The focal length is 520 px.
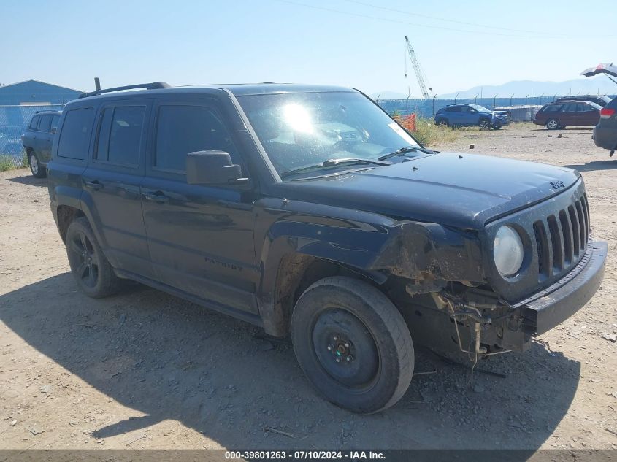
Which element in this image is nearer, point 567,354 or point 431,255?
point 431,255

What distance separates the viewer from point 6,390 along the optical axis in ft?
12.5

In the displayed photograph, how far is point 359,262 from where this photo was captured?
9.30ft

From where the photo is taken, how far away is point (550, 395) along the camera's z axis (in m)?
3.30

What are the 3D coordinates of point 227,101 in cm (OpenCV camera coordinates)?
(-58, -93, 370)

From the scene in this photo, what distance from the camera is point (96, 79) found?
13.9m

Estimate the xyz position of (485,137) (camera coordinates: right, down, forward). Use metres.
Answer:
(8.25, -4.35, 24.02)

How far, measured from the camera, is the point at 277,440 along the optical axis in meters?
3.03

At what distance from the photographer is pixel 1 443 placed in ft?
10.5

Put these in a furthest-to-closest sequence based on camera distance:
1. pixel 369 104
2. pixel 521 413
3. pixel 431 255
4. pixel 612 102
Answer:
1. pixel 612 102
2. pixel 369 104
3. pixel 521 413
4. pixel 431 255

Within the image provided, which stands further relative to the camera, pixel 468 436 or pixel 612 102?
pixel 612 102

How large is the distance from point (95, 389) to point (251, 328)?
1.32 m

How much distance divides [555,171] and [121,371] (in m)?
3.50

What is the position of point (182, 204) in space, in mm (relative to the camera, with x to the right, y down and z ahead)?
(-955, -199, 3904)

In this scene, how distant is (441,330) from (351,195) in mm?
958

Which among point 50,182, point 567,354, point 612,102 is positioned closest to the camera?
point 567,354

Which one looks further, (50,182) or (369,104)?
(50,182)

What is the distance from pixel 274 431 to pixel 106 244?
107 inches

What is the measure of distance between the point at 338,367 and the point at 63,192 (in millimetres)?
3608

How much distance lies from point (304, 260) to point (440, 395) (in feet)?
4.12

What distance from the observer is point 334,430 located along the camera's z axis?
10.1 ft

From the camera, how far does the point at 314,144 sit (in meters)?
3.72

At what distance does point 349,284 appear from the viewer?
3.04 meters
